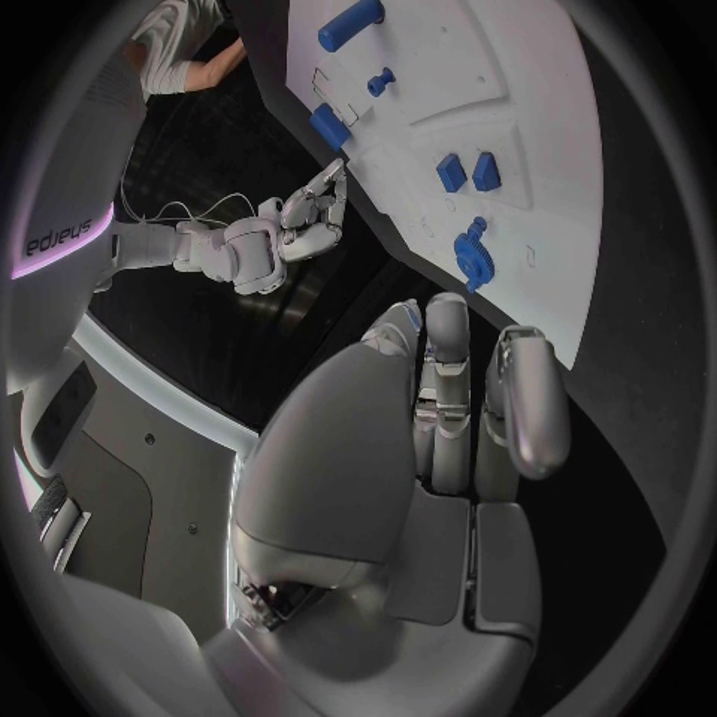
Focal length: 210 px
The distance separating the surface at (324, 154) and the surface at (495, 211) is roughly forty-five centimetres.
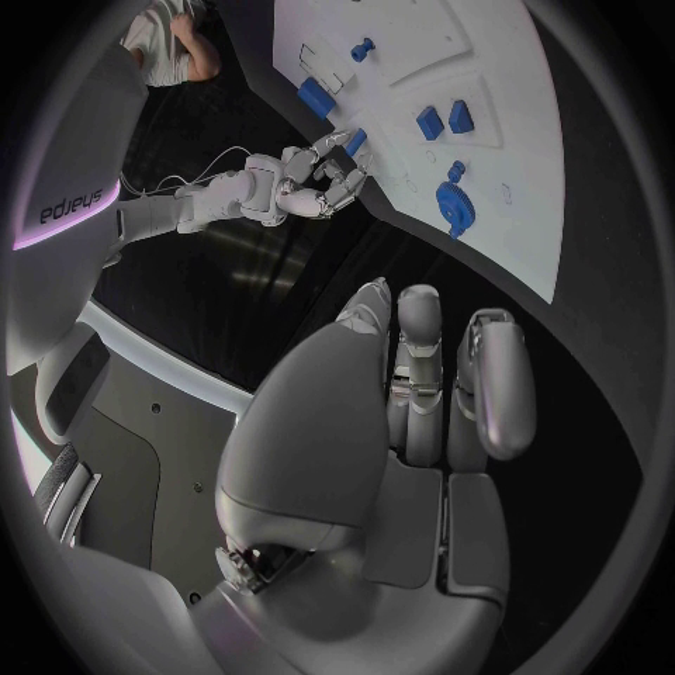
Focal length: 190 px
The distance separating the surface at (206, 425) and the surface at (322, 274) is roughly one hundred seven centimetres.
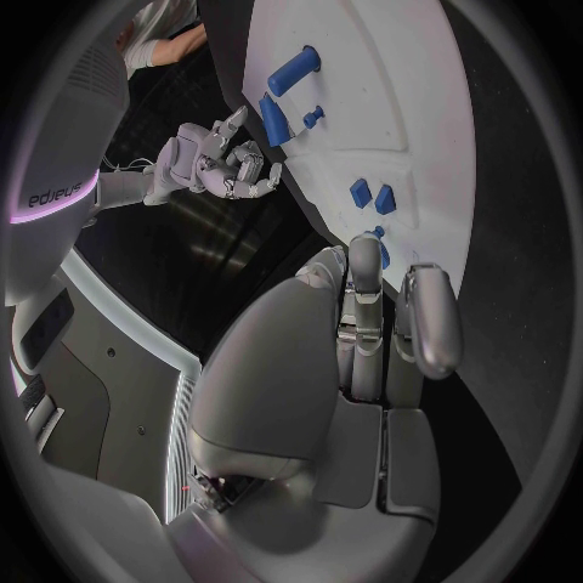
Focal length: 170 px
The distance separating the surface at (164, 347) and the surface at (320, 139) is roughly one hundred fifty-three centimetres.
